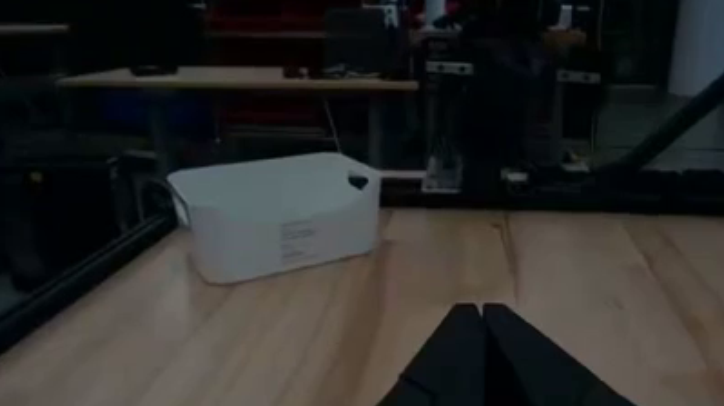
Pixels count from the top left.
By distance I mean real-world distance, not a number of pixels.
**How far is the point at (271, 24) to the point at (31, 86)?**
About 1.35 meters

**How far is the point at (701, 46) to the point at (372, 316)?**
About 5.13 meters

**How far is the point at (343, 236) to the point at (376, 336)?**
About 0.16 meters

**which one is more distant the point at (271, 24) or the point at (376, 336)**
The point at (271, 24)

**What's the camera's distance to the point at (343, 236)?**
About 0.60 meters

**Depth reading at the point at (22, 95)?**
About 3.42 meters

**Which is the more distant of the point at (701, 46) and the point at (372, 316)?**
The point at (701, 46)

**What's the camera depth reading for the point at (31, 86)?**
About 3.46 meters

